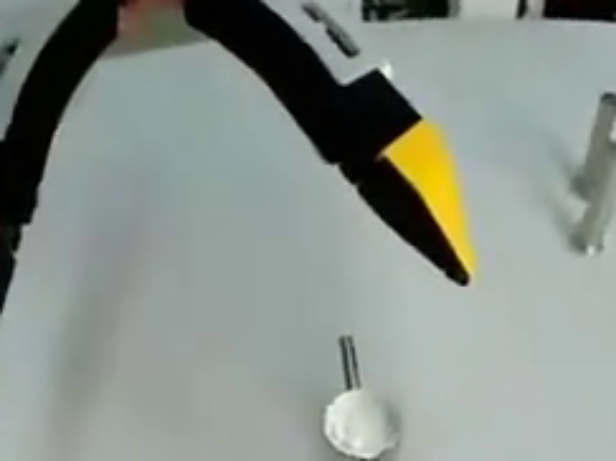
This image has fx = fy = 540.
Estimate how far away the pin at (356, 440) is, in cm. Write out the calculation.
Real span: about 1.6 cm
Endpoints: (325, 441), (396, 439)
Span in the image = sqrt((396 - 325)^2 + (441 - 439)^2) = 71 px
Depth = focal length * real span / span in the image = 540 * 1.6 / 71 = 12.2 cm
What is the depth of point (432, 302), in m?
0.24
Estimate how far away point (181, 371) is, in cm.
21.6
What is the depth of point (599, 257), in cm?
25.9
